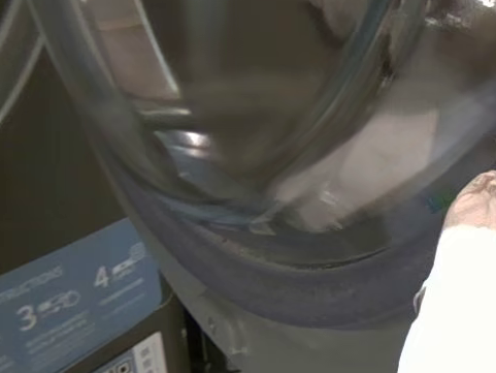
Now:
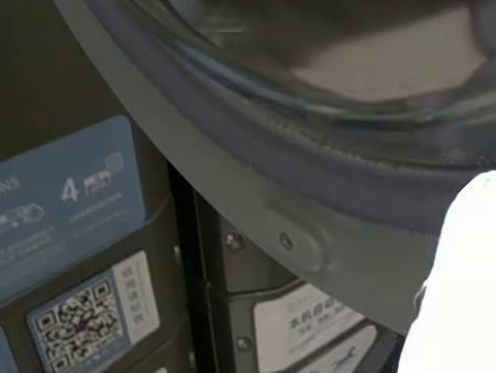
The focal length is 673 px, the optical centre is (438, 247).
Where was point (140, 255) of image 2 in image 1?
[156, 336]
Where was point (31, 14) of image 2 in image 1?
[78, 129]
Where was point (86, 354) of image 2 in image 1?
out of view
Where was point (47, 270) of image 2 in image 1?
[81, 350]
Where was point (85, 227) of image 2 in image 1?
[112, 311]
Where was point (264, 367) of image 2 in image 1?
out of view
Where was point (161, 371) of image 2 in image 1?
out of view
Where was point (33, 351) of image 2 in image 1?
out of view
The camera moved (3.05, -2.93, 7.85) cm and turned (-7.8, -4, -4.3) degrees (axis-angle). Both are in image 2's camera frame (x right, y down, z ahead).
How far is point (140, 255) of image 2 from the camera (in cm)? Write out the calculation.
Match in image 1: (156, 336)
Lens distortion: small
With the camera's turn undone = (156, 336) rotated by (7.8, 4, 4.3) degrees = (209, 224)
Disparity in x = 209 - 140 = 69 px
Pixels from centre = 209 - 438 = -229 px
Depth = (focal length * move right - pixels from centre * move ahead) / disparity = (673 * 3.05 - (-229) * 7.85) / 69 = (2052.65 - (-1797.65)) / 69 = 3850.3 / 69 = 55.8 cm
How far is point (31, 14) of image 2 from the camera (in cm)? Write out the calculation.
Match in image 1: (78, 129)
Lens distortion: small
With the camera's turn undone = (78, 129) rotated by (7.8, 4, 4.3) degrees = (138, 12)
Disparity in x = 138 - 31 = 107 px
Pixels from centre = 138 - 438 = -300 px
Depth = (focal length * move right - pixels from centre * move ahead) / disparity = (673 * 3.05 - (-300) * 7.85) / 107 = (2052.65 - (-2355)) / 107 = 4407.65 / 107 = 41.2 cm
